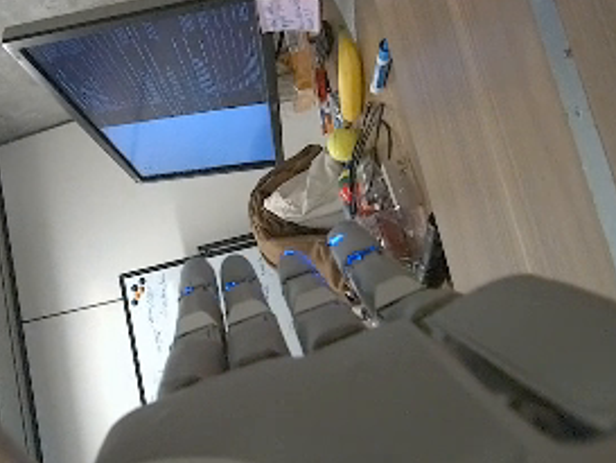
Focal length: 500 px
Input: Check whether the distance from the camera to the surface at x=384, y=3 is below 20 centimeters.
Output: no
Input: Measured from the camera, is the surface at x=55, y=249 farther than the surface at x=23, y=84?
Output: yes
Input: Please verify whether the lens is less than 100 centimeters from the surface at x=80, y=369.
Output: no
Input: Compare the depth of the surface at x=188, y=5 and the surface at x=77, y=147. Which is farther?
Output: surface at x=77, y=147
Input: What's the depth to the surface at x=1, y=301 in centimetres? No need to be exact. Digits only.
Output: 205
